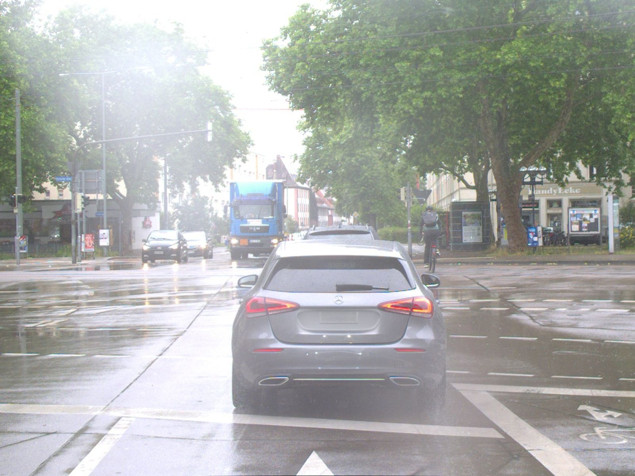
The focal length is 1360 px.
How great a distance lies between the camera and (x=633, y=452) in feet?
30.3

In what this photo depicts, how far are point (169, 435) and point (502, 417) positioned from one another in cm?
255

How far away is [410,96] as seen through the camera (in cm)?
5498

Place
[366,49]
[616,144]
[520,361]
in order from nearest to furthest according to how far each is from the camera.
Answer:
[520,361] → [366,49] → [616,144]

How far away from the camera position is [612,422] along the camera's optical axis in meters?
10.9

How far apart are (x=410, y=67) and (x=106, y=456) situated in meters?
46.3

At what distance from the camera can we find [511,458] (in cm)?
1025

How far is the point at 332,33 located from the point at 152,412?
49.9 metres

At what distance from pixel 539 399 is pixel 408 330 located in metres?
1.12

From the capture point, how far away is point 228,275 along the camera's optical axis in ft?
34.5

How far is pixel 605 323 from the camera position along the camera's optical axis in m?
20.3

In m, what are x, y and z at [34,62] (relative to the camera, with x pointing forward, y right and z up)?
(75.81, -15.78, 9.71)

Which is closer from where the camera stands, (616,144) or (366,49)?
(366,49)

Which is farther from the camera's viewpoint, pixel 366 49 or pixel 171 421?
pixel 366 49

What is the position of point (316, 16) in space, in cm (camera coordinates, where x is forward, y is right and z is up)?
(6132, -6, 995)

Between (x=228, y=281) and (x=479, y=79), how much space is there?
45.8m

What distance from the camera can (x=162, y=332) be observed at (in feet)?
34.0

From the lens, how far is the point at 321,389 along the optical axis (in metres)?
10.5

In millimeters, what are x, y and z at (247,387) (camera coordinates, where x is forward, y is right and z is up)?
(10449, -537, -1142)

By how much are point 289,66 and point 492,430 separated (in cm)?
4964

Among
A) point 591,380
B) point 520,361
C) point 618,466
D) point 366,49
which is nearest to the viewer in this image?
point 618,466

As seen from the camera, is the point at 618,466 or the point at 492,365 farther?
the point at 492,365

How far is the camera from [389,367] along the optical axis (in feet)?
34.2
